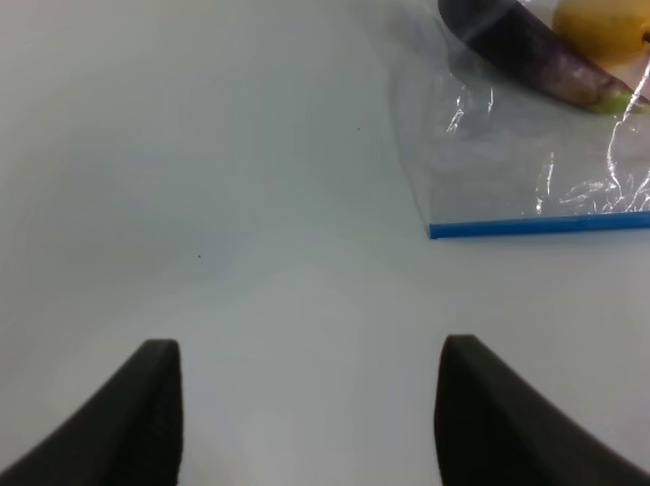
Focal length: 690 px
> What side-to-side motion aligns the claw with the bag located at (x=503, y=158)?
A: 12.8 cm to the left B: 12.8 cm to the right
B
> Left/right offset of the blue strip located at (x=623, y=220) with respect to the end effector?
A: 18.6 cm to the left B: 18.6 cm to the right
B
